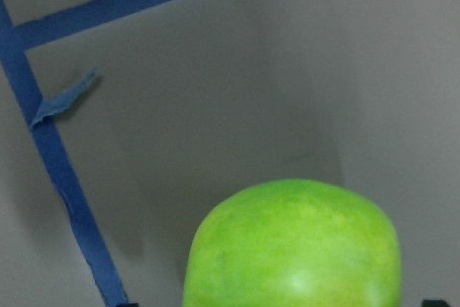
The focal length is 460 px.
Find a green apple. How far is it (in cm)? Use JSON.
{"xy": [291, 301], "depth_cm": 13.3}
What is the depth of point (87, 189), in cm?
18.1
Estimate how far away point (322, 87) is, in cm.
19.3
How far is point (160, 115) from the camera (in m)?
0.18
